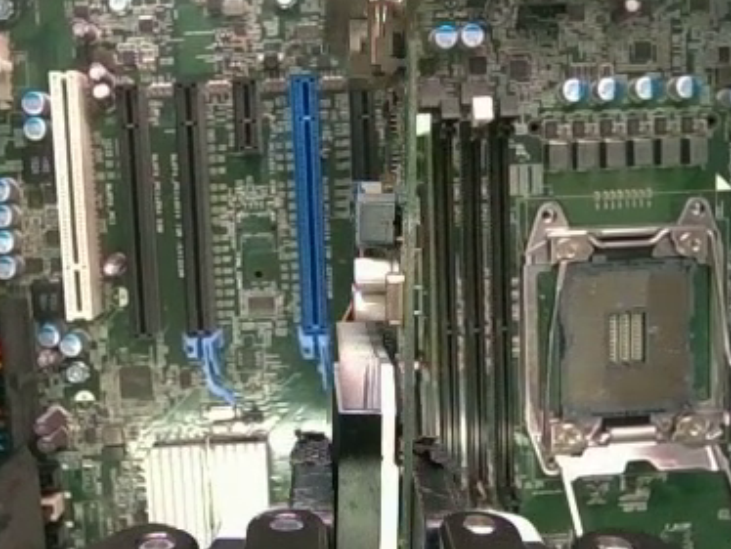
Operator: How wide should I open the fingers to get around the CPU socket located at (628, 362)? Tell me briefly.
Robot: Best guess: 7.8 cm.
